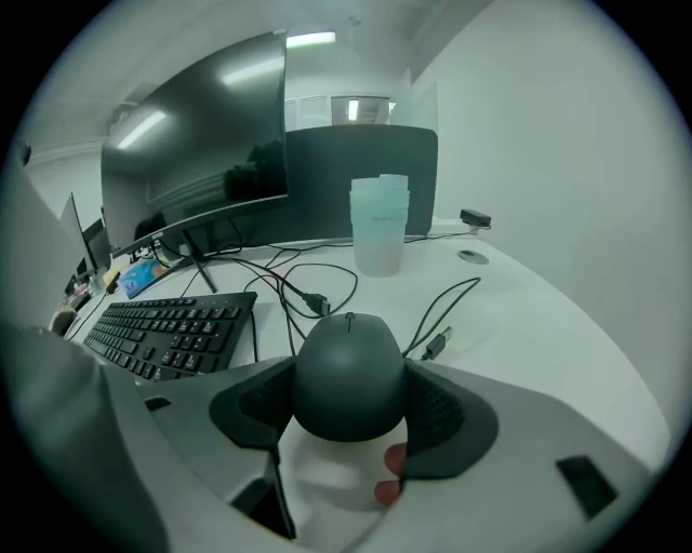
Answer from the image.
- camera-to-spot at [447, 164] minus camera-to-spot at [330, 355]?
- about 136.4 centimetres
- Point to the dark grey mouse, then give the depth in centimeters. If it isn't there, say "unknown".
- [348, 373], 7.3 centimetres
